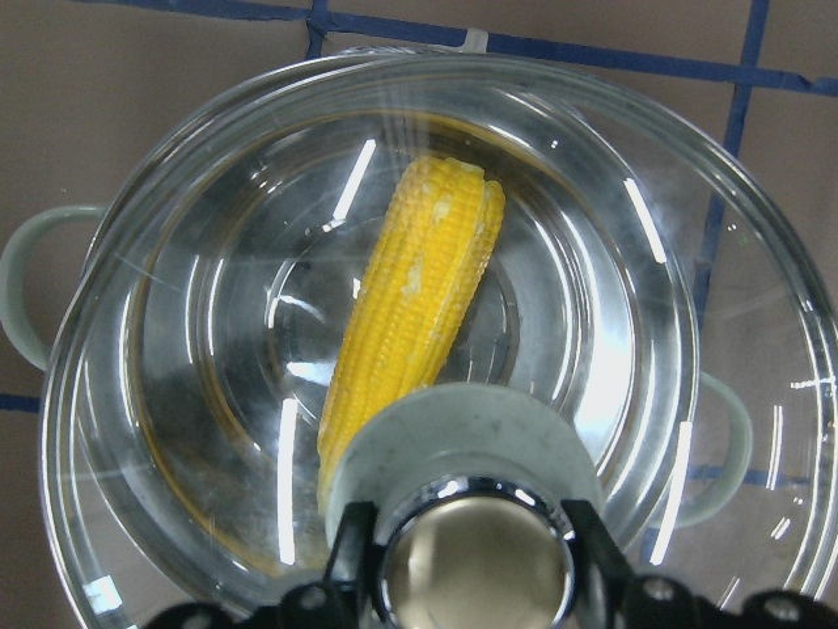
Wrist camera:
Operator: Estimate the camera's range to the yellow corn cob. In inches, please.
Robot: 10.2 inches
